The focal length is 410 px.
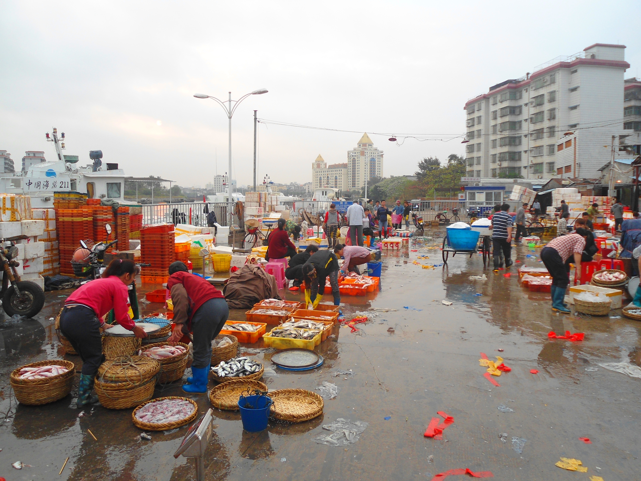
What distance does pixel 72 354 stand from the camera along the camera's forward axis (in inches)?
233

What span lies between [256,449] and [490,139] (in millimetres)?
72133

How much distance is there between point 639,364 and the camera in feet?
18.5

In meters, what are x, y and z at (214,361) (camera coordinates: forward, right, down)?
(5.50, -1.43, 1.63)

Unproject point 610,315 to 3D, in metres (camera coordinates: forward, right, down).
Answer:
(7.99, 5.66, 1.46)

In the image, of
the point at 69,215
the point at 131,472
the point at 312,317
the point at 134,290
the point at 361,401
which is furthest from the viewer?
the point at 69,215

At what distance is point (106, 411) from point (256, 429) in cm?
170

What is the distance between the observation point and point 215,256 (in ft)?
41.7

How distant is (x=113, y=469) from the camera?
341 centimetres

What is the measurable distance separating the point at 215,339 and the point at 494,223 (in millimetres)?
9767

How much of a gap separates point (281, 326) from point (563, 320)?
17.4 feet

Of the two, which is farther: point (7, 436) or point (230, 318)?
point (230, 318)

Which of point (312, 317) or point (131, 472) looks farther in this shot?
point (312, 317)

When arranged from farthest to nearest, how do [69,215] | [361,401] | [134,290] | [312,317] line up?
1. [69,215]
2. [312,317]
3. [134,290]
4. [361,401]

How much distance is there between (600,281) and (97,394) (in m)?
9.85

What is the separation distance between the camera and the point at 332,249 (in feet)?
52.6

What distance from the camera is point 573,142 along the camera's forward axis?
44.4 m

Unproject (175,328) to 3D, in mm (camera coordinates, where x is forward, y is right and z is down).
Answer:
(4762, -1687, 1020)

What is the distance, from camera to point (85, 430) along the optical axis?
3.99 meters

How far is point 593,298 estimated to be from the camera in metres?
7.96

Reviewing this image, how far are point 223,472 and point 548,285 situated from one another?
925 cm

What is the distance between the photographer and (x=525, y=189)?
29688 millimetres

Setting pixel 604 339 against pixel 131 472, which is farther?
pixel 604 339
